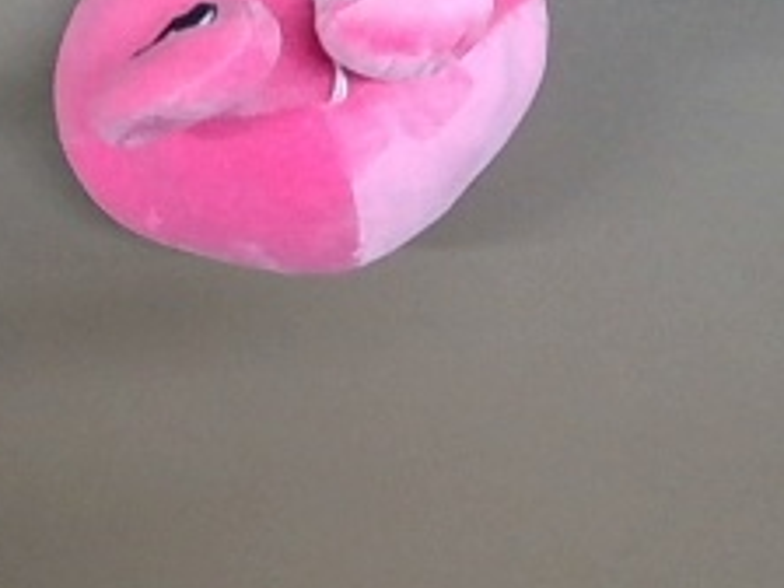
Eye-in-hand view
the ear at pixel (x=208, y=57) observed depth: 404 mm.
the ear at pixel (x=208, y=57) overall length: 64 mm.
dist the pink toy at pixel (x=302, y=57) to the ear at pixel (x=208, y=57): 42 mm.
